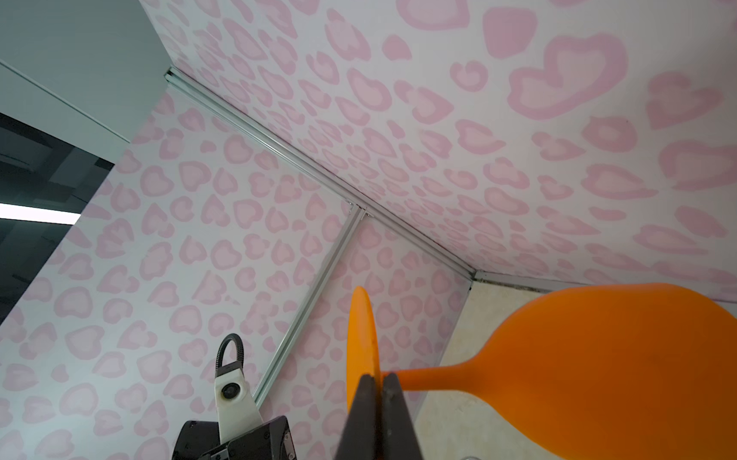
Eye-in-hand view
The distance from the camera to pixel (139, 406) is 69.1 cm.
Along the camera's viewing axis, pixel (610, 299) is 13.4 cm out.
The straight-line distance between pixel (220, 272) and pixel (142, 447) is 40.6 cm.
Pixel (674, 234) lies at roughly 31.7 cm from the camera.
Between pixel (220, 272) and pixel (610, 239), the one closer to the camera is pixel (610, 239).
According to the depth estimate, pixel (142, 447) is 68.8 cm from the camera.
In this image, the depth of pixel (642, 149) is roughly 25.4 cm.
